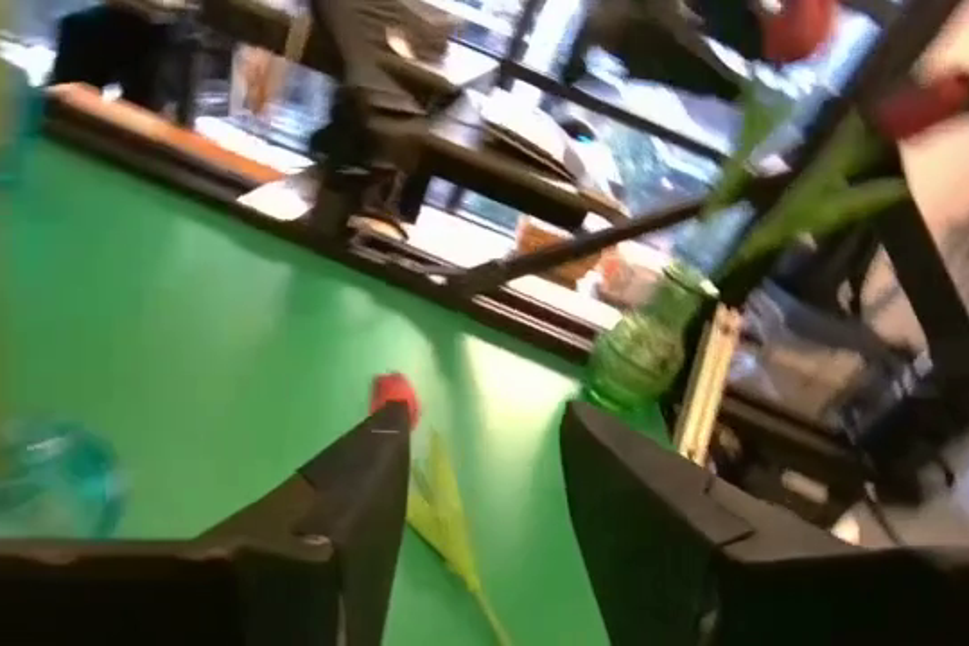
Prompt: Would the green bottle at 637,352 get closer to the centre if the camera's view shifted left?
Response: no

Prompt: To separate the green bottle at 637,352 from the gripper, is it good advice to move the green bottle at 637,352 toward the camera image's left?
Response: no

